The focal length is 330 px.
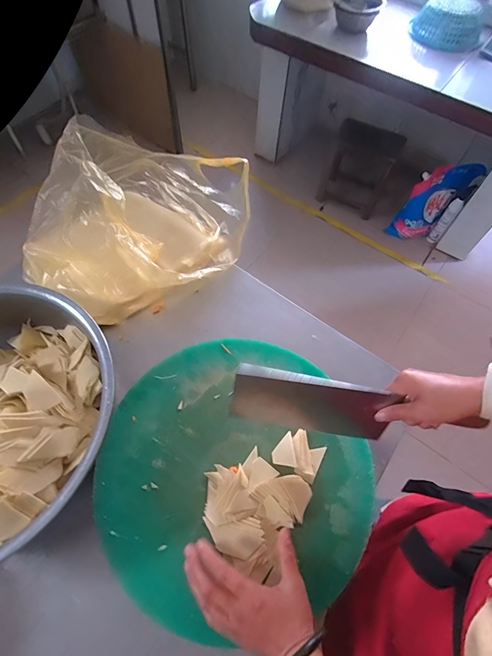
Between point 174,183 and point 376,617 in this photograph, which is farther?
point 174,183

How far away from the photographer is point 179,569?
0.424m

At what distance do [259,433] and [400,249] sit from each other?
182.7cm

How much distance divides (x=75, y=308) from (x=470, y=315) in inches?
71.95

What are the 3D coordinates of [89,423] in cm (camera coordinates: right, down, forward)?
(-23.4, 14.2, 48.6)

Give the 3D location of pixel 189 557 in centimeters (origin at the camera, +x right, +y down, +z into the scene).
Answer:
(-7.1, 28.7, 40.8)

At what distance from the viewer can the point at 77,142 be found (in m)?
0.602

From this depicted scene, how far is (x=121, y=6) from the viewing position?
5.255 ft

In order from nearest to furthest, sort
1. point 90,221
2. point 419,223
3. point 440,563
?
point 440,563, point 90,221, point 419,223

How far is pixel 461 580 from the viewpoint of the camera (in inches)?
13.16

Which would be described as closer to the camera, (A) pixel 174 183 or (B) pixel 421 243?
(A) pixel 174 183

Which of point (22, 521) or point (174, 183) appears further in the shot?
point (174, 183)

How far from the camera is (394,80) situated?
122.7 cm

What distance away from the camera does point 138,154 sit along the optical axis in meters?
0.737

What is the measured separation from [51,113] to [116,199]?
77.54 inches

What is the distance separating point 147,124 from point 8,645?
2.382 m

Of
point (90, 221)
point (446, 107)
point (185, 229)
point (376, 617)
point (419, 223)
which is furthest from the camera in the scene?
point (419, 223)

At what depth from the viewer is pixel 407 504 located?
2.142ft

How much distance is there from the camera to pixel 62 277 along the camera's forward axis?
1.915ft

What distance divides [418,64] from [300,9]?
598 mm

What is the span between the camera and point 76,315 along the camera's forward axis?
49.9 centimetres

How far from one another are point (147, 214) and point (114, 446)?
1.616 ft

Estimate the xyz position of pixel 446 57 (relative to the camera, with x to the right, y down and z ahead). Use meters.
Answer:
(0.902, -1.219, 1.471)
